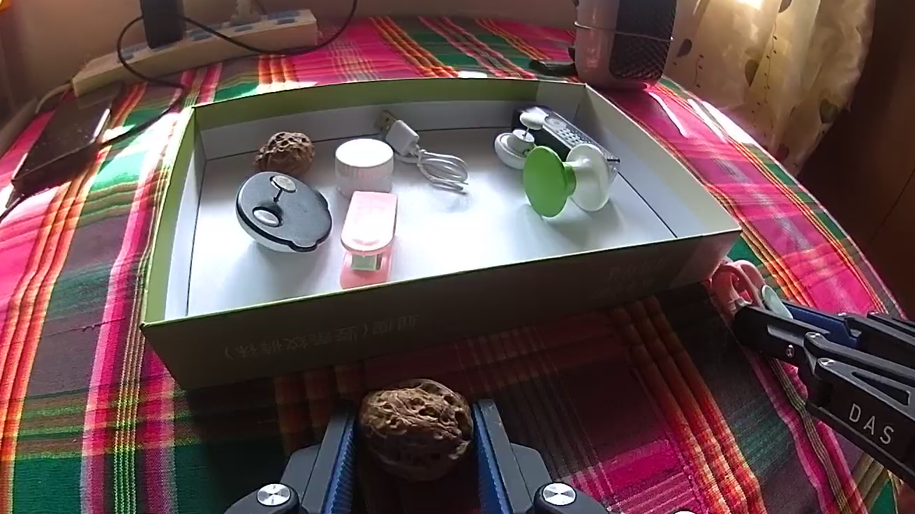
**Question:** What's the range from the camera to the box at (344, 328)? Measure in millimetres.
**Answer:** 124 mm.

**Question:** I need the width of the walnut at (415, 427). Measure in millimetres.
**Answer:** 28 mm.

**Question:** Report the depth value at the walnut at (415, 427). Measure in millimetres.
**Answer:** 102 mm.

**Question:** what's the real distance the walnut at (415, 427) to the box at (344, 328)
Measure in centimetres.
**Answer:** 3.8 cm.

